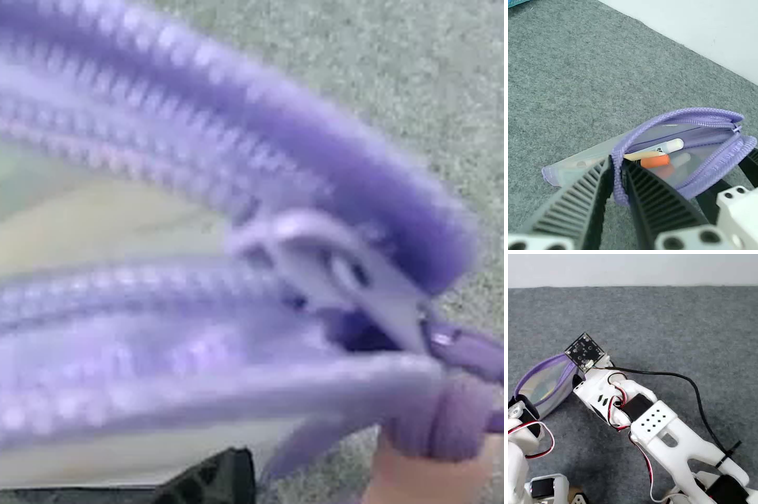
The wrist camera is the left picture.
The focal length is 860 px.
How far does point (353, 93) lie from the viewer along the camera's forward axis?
333 mm

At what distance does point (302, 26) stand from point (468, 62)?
0.068 meters

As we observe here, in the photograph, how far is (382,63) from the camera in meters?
0.343

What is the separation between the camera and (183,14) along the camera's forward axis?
35.6 cm

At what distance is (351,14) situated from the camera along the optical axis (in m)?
0.358

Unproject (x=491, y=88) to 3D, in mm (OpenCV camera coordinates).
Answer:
(93, -63, 337)

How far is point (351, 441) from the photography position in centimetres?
25.3

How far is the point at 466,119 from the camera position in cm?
32.8

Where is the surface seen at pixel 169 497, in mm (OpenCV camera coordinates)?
(-11, 32, 113)

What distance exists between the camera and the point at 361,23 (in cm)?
35.5

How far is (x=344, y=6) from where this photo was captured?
1.183 ft

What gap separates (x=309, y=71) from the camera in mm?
340

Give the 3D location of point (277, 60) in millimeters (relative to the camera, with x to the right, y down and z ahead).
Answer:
(10, -73, 342)
